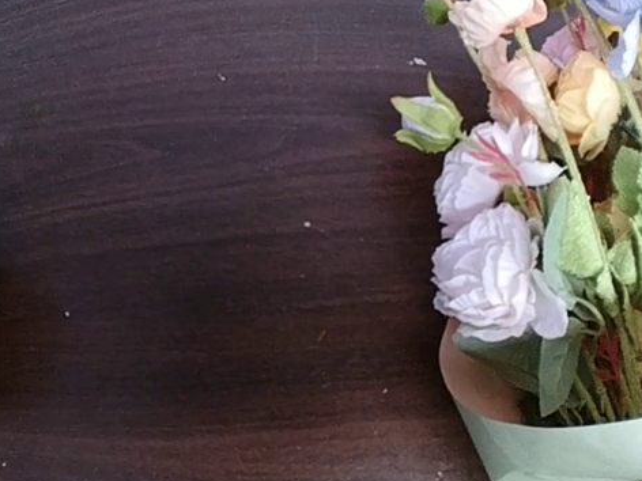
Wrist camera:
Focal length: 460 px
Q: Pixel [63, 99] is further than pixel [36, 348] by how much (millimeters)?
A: About 57 millimeters further away.
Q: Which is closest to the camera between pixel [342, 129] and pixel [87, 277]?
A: That's pixel [87, 277].
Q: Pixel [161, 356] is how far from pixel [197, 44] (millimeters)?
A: Roughly 198 millimeters.
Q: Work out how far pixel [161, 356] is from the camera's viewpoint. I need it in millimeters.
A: Roughly 199 millimeters.
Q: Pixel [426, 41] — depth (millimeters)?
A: Its depth is about 292 millimeters.
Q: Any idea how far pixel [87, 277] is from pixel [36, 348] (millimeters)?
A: Straight line: 46 millimeters.
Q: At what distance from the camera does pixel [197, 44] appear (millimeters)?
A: Depth: 273 millimeters.
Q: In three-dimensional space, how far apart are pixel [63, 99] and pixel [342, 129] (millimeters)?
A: About 176 millimeters.
